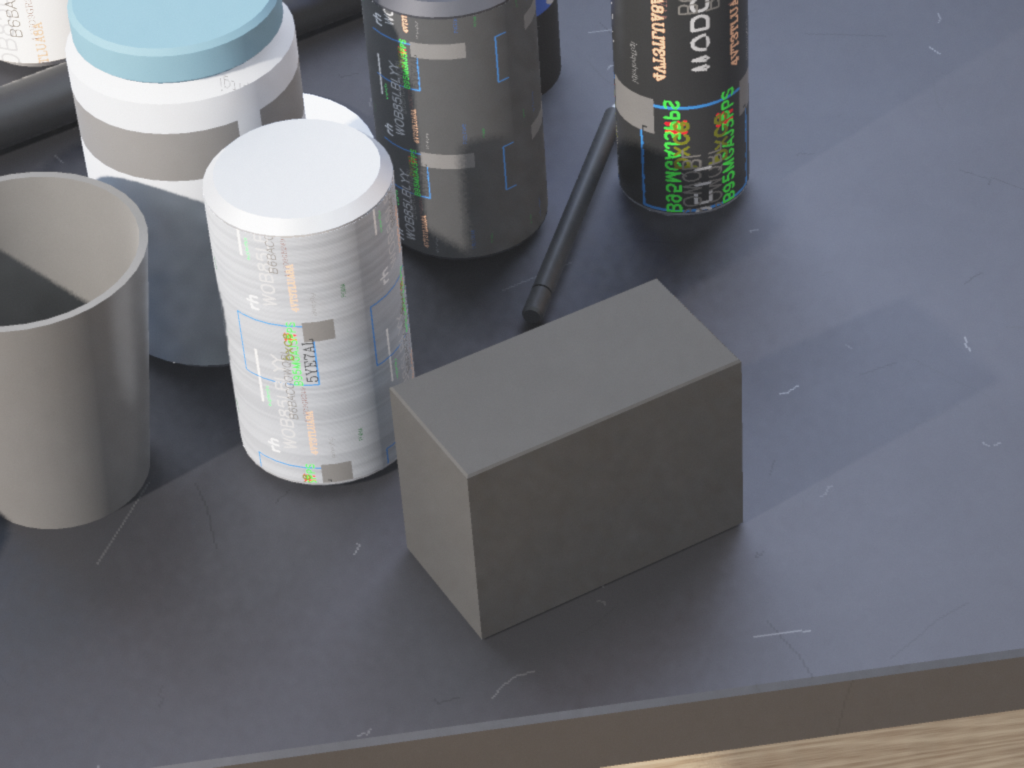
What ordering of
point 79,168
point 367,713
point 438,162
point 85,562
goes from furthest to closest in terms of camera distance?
1. point 79,168
2. point 438,162
3. point 85,562
4. point 367,713

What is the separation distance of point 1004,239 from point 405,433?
0.290m

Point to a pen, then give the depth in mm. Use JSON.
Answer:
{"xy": [571, 219], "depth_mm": 1175}

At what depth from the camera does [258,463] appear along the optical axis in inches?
42.49

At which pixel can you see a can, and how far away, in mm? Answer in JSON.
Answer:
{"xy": [311, 296], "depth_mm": 1014}

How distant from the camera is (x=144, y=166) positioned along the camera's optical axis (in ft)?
3.492

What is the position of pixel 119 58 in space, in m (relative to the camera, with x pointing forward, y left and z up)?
(1.040, 0.138, 0.115)

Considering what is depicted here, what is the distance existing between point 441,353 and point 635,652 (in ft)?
0.580

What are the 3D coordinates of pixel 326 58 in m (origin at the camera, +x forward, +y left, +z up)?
(1.286, 0.081, 0.142)

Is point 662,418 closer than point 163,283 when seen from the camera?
Yes

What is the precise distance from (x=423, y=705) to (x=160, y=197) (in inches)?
8.54

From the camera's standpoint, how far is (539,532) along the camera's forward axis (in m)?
0.995

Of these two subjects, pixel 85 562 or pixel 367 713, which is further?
pixel 85 562

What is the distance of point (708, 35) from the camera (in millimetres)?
1126

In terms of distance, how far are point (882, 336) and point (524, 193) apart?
152 millimetres

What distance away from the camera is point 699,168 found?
1165mm

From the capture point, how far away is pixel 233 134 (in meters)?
1.059

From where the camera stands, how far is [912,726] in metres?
2.104

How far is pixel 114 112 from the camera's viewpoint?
1.053 metres
